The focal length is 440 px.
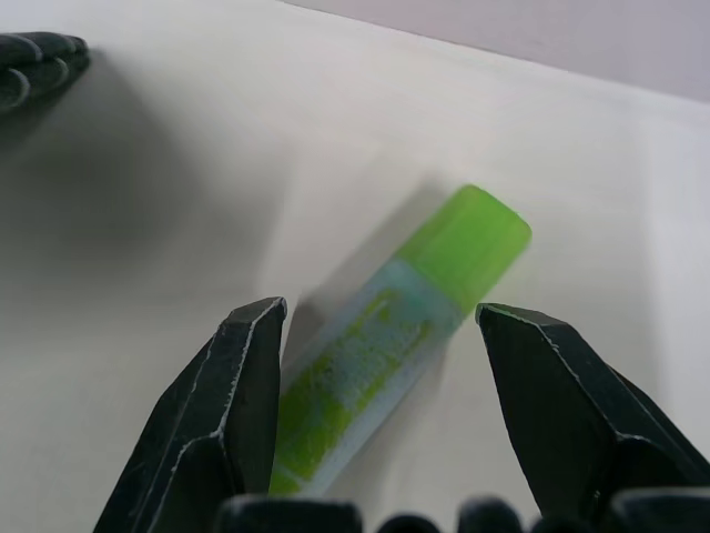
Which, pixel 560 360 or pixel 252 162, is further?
pixel 252 162

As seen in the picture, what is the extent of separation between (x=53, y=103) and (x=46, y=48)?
1.9 centimetres

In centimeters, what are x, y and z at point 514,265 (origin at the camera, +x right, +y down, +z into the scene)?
(5.3, 0.0, 14.0)

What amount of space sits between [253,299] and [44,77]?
98 mm

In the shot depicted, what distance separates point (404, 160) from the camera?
155mm

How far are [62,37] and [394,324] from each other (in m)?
0.147

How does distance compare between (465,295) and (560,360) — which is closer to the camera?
(560,360)

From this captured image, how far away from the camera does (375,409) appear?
105 mm

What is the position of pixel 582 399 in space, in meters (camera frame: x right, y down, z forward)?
(0.035, 0.020, 0.064)

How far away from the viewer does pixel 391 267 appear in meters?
0.123

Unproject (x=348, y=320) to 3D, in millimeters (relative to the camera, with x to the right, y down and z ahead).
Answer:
(0, 14, 114)

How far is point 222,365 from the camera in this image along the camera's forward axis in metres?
0.068

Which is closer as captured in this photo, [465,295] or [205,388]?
[205,388]

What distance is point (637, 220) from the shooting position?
15.5 centimetres

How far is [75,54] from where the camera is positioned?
0.153 meters

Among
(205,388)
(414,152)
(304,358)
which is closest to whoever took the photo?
(205,388)

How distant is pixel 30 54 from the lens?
0.131m

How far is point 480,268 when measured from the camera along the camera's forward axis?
0.408 feet

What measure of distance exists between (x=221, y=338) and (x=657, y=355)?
0.430ft

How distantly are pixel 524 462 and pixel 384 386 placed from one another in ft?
0.117

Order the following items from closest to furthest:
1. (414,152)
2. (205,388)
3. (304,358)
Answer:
1. (205,388)
2. (304,358)
3. (414,152)

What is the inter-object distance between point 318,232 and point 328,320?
0.098 feet

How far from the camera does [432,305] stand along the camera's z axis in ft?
0.381
